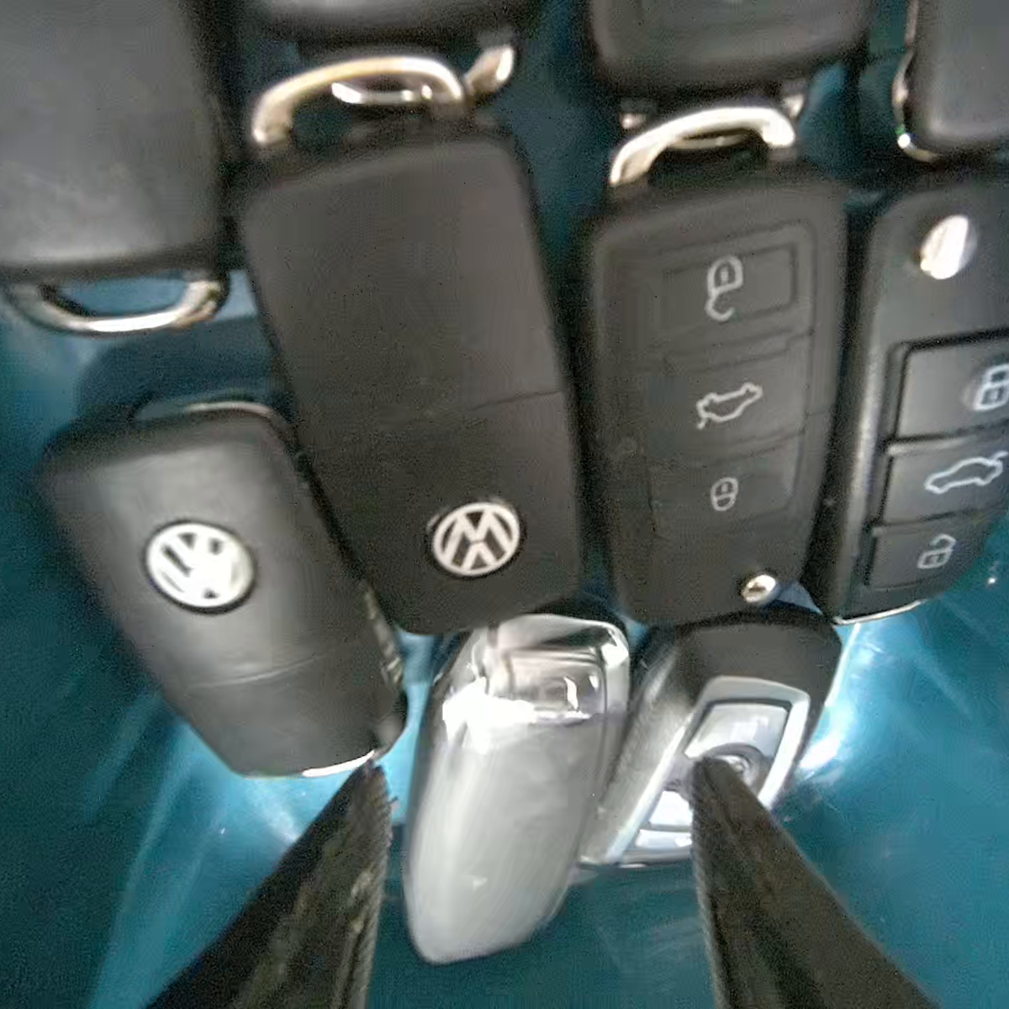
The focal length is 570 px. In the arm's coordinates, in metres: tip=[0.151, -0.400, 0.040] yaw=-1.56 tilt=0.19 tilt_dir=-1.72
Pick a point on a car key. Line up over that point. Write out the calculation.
Car key: pixel (513, 788)
Spot straight below the gripper: (539, 803)
Offset right in the image ≈ -0.005 m
Offset up in the image ≈ 0.006 m
Image right, in the arm's axes = (cos(yaw), sin(yaw)) = (cos(-1.56), sin(-1.56)) = (0.011, -1.000)
Image up, in the arm's axes = (-sin(yaw), cos(yaw)) = (1.000, 0.011)
Move = offset right × image right + offset up × image up = -0.005 × (0.011, -1.000) + 0.006 × (1.000, 0.011) = (0.006, 0.005) m
Target = tip + move = (0.151, -0.400) + (0.006, 0.005) = (0.157, -0.395) m
Length of the move = √(0.006² + 0.005²) = 0.008 m
Already lined up (within 0.02 m)? 0.008 < 0.02, so yes
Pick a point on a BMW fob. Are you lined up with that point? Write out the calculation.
BMW fob: pixel (720, 725)
Spot straight below the gripper: (539, 803)
Offset right in the image ≈ 0.032 m
Offset up in the image ≈ 0.010 m
Image right, in the arm's axes = (cos(yaw), sin(yaw)) = (cos(-1.56), sin(-1.56)) = (0.011, -1.000)
Image up, in the arm's axes = (-sin(yaw), cos(yaw)) = (1.000, 0.011)
Move = offset right × image right + offset up × image up = 0.032 × (0.011, -1.000) + 0.010 × (1.000, 0.011) = (0.010, -0.032) m
Target = tip + move = (0.151, -0.400) + (0.010, -0.032) = (0.161, -0.432) m
Length of the move = √(0.010² + (-0.032)²) = 0.034 m
Lined up (within 0.02 m)? 0.034 ≥ 0.02, so no
